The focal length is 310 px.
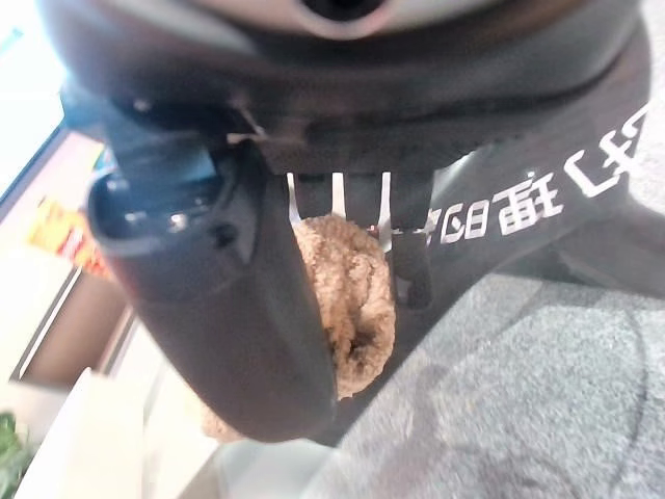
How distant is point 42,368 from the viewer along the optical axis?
108.6 cm

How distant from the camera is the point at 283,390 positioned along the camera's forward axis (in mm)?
80

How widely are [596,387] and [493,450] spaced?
0.492 ft

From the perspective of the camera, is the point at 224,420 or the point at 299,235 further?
the point at 299,235

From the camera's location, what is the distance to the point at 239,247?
58 mm

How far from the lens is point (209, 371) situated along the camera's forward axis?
71 mm

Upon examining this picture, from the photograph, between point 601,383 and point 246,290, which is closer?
point 246,290

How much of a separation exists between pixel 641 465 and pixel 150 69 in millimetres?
489

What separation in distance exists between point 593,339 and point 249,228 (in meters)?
0.48

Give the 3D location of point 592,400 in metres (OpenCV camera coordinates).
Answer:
(0.301, 0.162, 0.364)

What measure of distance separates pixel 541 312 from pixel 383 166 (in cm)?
47.7

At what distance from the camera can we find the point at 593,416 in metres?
0.36

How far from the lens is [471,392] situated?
1.540 feet

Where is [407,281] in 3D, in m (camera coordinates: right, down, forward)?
(0.026, 0.007, 0.109)

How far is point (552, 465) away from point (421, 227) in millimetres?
421

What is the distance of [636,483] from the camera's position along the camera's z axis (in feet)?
1.01

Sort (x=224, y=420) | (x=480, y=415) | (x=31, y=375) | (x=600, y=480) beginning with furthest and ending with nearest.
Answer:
1. (x=31, y=375)
2. (x=480, y=415)
3. (x=600, y=480)
4. (x=224, y=420)

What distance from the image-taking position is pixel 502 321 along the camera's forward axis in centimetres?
48.1

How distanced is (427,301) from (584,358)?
407 millimetres

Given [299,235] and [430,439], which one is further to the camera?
[430,439]

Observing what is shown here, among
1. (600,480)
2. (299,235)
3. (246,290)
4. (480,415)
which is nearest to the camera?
(246,290)

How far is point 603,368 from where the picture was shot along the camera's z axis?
36.9 centimetres

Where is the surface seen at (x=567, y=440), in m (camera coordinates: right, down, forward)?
(0.272, 0.209, 0.364)
